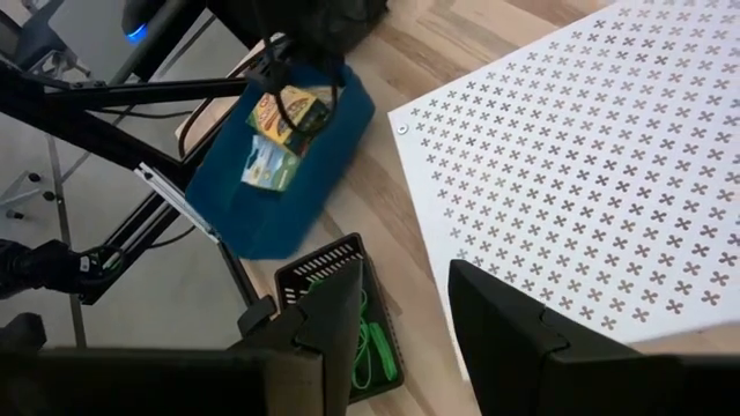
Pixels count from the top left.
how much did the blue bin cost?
can't tell that from the photo
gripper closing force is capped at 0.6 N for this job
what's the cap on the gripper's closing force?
0.6 N
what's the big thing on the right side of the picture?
a white board with a pattern of small x shapes
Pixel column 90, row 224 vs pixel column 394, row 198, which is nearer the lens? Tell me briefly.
Pixel column 394, row 198, by the look of it.
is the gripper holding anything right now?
no, its jaws are open with nothing between them.
